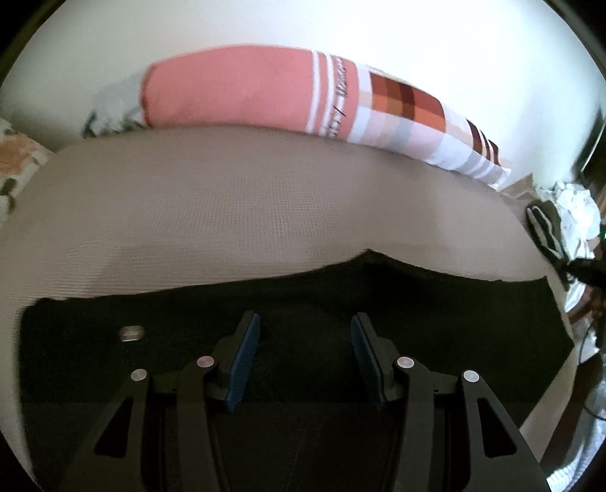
> Estimate depth: the small silver button at (131, 334). Report lengths in inches. Reply in plain English.
The depth is 4.7 in.
> Estimate depth: the beige bed cover at (246, 212). Report lengths in inches. Reply in plain English.
The depth is 9.2 in.
> Estimate depth: the spot at pixel (303, 347). Report lengths in inches. Reply in plain English.
The depth is 5.7 in.
> Estimate depth: the spot at pixel (441, 324). Report lengths in inches. Reply in plain English.
The depth is 7.4 in.
> Estimate depth: the spot at pixel (320, 169). Report lengths in inches. Reply in plain English.
The depth is 12.3 in.
> Estimate depth: the spot at pixel (212, 256). Report lengths in inches. Reply in plain English.
The depth is 7.7 in.
